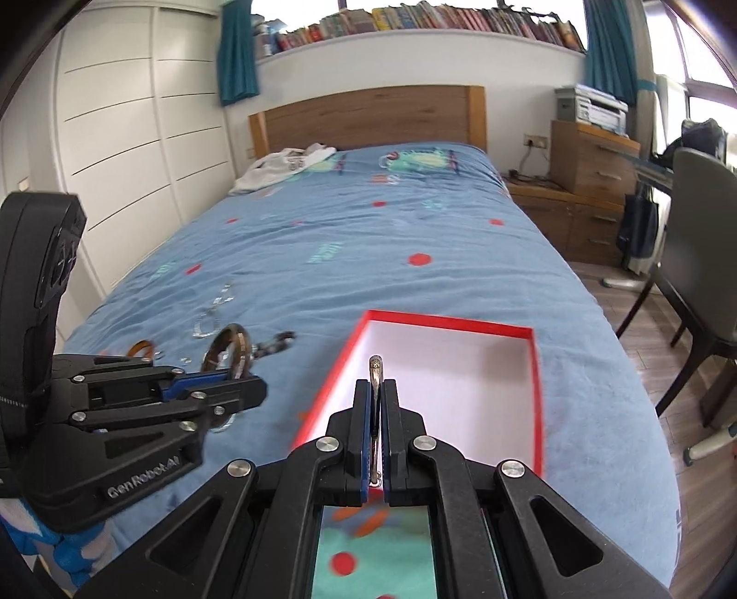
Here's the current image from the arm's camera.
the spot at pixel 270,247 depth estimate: 25 in.
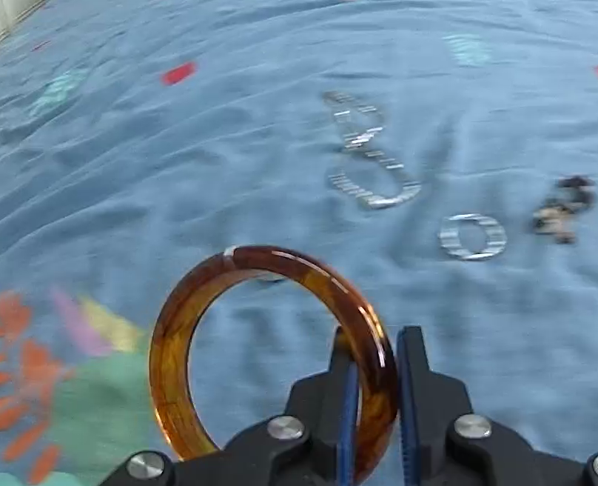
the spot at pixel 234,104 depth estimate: 17 in.
